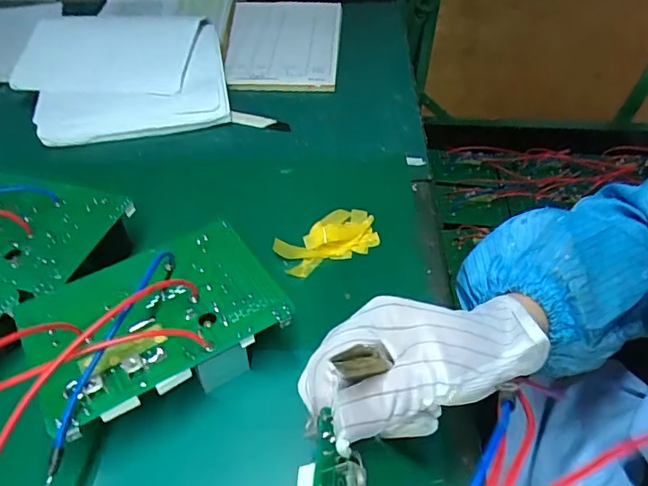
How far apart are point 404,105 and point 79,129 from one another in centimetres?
39.0

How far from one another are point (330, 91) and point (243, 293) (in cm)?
40.1

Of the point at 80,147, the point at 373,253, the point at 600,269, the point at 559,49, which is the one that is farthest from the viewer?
the point at 559,49

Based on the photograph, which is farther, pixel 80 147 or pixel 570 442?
pixel 80 147

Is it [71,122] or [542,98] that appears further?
[542,98]

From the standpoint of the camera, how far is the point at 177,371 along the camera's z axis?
313 mm

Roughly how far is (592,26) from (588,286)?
0.752 metres

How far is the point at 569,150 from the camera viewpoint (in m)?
1.063

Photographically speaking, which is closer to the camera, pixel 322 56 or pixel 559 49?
pixel 559 49

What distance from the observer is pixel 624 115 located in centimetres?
102.5

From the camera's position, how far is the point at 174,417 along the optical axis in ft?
1.108

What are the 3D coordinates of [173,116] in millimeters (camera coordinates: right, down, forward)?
(-175, -147, 592)

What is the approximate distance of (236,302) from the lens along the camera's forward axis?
0.348m

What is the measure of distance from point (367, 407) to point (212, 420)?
0.154 metres

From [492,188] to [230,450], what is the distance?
814 mm

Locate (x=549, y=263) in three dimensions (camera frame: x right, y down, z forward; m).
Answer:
(0.133, 0.012, 0.303)

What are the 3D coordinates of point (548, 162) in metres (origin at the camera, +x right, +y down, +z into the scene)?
(0.456, -0.162, 1.038)

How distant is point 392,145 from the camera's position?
1.889ft

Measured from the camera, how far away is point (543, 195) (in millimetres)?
977

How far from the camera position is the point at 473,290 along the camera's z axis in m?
0.345

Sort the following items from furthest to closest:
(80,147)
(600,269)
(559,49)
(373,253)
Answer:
(559,49) → (80,147) → (373,253) → (600,269)

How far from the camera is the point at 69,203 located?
16.66 inches

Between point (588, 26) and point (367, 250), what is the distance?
0.681m
